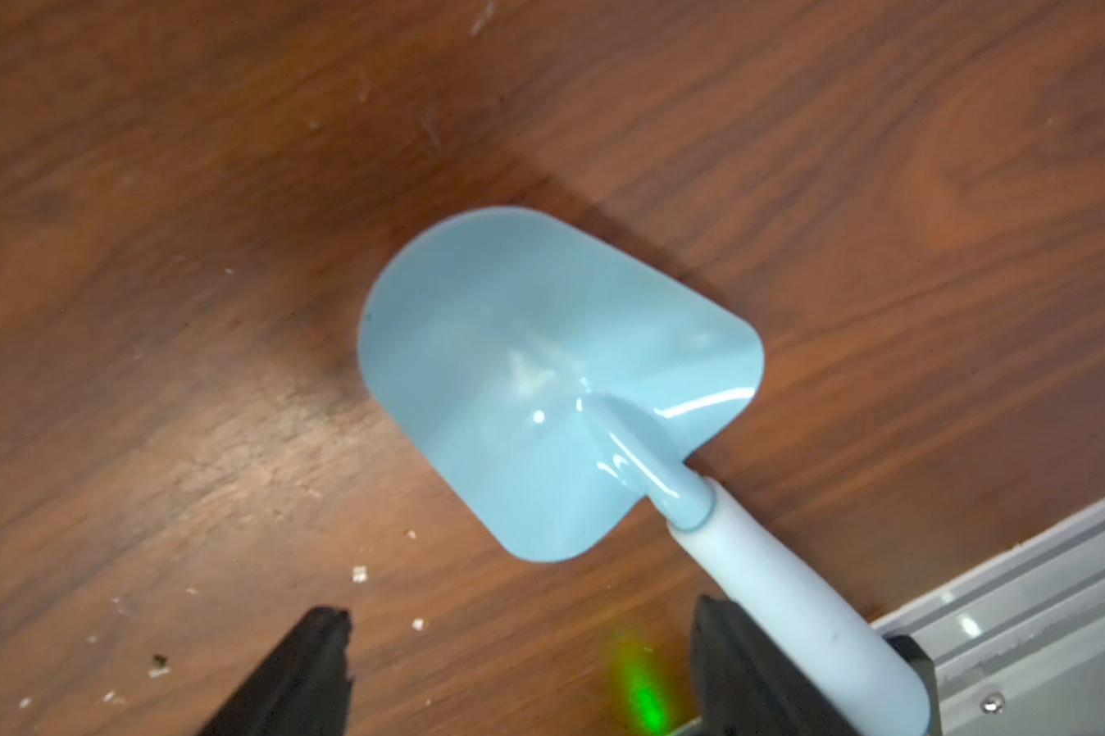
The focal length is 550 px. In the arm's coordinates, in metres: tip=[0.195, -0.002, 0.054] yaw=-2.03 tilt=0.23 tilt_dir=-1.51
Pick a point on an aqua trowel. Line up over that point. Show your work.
Aqua trowel: pixel (554, 370)
Spot straight below the gripper: (478, 503)
Offset right in the image ≈ 0.018 m
Offset up in the image ≈ 0.030 m
Image right, in the arm's axes = (cos(yaw), sin(yaw)) = (cos(-2.03), sin(-2.03)) = (-0.443, -0.896)
Image up, in the arm's axes = (-sin(yaw), cos(yaw)) = (0.896, -0.443)
Move = offset right × image right + offset up × image up = 0.018 × (-0.443, -0.896) + 0.030 × (0.896, -0.443) = (0.019, -0.029) m
Target = tip + move = (0.195, -0.002) + (0.019, -0.029) = (0.214, -0.031) m
Length of the move = √(0.019² + (-0.029)²) = 0.035 m
Already lined up (within 0.02 m)? 0.035 ≥ 0.02, so no
